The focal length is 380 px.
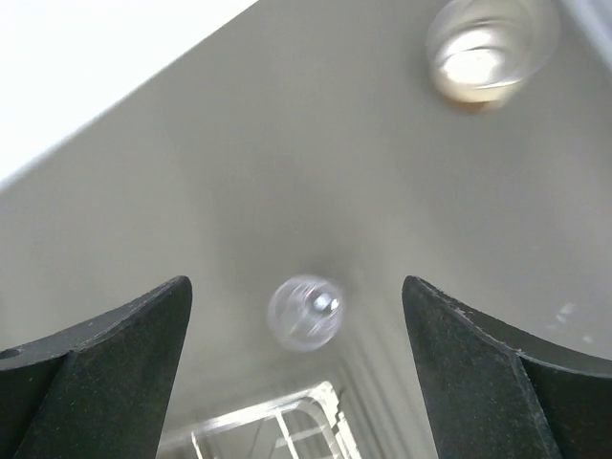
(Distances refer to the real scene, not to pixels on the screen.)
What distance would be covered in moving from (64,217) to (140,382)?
1.651 feet

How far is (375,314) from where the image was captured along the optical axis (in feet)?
1.259

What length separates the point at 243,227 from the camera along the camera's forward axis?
43.0 cm

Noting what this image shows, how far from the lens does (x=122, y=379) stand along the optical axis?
91 millimetres

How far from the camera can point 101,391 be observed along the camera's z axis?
0.082 m

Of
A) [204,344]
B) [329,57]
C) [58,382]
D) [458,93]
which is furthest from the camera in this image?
[204,344]

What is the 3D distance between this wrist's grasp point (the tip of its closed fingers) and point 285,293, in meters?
0.268

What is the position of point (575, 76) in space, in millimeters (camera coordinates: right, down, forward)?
(247, -144, 340)

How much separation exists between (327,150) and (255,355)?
240mm

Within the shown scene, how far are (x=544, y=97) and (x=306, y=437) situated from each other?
41.6 cm

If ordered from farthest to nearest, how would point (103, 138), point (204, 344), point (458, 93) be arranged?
point (103, 138), point (204, 344), point (458, 93)

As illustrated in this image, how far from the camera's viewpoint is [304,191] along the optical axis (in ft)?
1.347

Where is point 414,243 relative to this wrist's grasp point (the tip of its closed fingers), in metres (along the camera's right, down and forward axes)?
(0.112, -0.009, 0.226)

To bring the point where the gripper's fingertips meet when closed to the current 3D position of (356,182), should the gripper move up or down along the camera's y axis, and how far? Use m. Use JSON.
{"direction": "up", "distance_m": 0.073}

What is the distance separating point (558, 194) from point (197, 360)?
1.371ft

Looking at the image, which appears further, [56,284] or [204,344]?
[56,284]

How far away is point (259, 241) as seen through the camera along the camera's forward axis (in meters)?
0.424

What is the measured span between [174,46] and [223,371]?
0.396 metres

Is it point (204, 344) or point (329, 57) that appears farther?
point (204, 344)

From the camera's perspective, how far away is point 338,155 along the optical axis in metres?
0.401

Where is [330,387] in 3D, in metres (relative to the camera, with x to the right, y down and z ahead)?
(0.026, 0.163, 0.394)

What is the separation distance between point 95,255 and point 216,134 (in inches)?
9.13

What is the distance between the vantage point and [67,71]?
0.438m

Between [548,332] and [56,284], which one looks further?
[56,284]

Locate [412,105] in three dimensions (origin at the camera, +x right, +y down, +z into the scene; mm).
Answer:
(109, -130, 381)

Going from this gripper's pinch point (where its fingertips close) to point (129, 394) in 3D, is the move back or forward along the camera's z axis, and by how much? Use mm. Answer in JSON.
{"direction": "back", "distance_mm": 55}

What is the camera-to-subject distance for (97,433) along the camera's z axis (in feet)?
0.262
